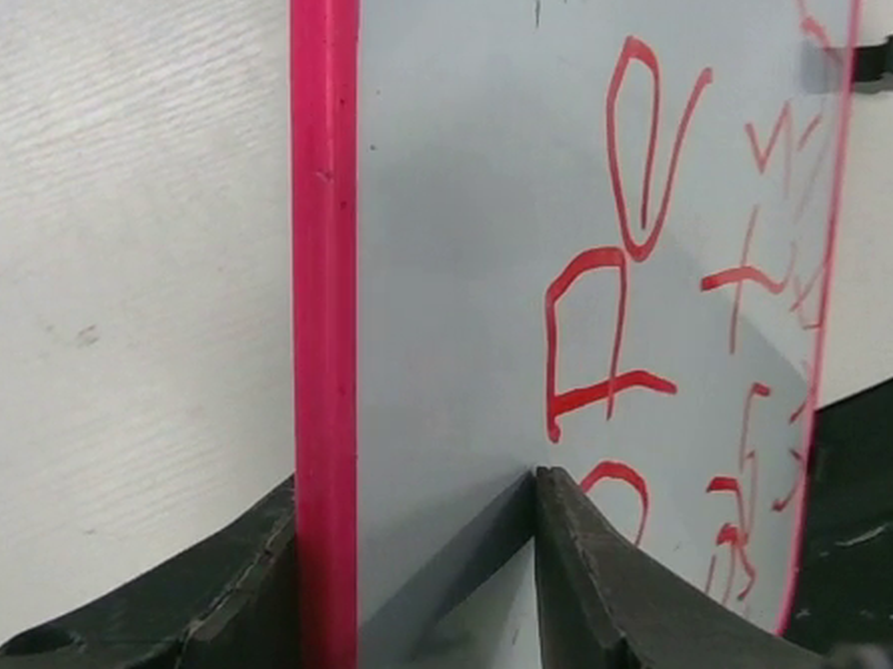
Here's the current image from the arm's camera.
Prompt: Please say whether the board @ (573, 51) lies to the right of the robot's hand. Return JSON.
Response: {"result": true}

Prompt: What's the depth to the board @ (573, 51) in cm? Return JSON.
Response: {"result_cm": 15.0}

